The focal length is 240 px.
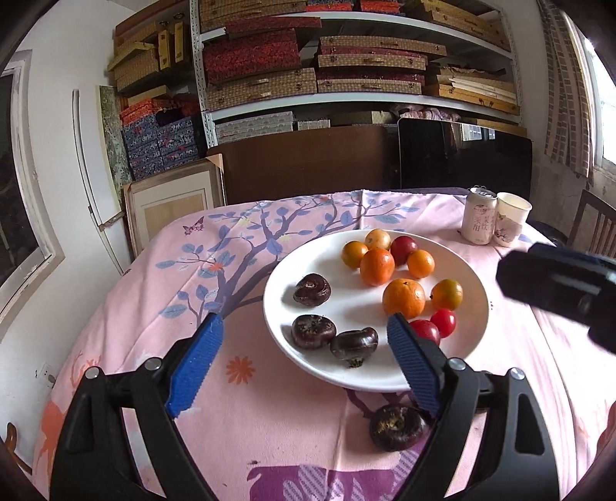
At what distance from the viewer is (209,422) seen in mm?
160

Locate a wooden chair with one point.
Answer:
[593,223]

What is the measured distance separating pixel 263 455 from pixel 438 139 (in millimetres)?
1227

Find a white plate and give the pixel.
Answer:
[327, 370]

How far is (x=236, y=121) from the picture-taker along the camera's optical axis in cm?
101.7

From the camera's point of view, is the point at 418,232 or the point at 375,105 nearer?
the point at 418,232

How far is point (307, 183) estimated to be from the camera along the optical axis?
110.6cm

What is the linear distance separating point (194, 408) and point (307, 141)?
1.095 meters

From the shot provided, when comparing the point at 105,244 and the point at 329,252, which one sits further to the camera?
the point at 105,244

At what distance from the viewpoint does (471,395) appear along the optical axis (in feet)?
0.161

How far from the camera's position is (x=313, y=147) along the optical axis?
1.036 metres

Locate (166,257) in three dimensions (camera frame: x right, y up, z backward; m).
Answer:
(-0.265, -0.007, -0.402)

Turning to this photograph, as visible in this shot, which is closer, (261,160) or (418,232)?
(418,232)

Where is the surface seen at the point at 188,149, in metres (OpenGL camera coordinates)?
(-0.638, 0.570, -1.097)

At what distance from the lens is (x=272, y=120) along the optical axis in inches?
40.22

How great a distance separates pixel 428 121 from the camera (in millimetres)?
861

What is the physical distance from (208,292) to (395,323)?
281mm

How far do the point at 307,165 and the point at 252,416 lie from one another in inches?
41.97

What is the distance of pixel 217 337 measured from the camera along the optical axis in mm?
107
